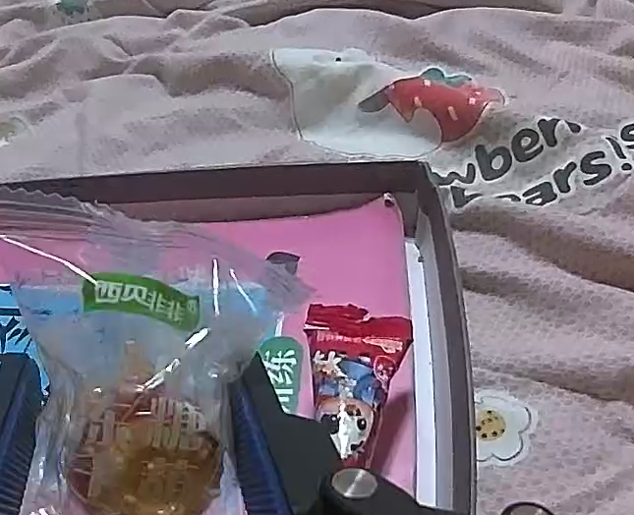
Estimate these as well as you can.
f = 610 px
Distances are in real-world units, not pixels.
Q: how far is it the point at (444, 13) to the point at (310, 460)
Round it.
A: Estimated: 42 cm.
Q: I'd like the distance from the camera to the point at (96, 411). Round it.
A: It's roughly 10 cm from the lens.
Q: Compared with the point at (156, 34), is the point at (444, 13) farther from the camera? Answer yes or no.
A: No
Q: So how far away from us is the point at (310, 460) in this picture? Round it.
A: About 9 cm from the camera.
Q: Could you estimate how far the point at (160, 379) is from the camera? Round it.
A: The depth is 10 cm.
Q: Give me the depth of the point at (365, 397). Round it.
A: The depth is 19 cm.
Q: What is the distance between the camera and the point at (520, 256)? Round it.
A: Estimated at 28 cm.
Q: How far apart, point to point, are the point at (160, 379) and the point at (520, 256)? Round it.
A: Somewhere around 22 cm.
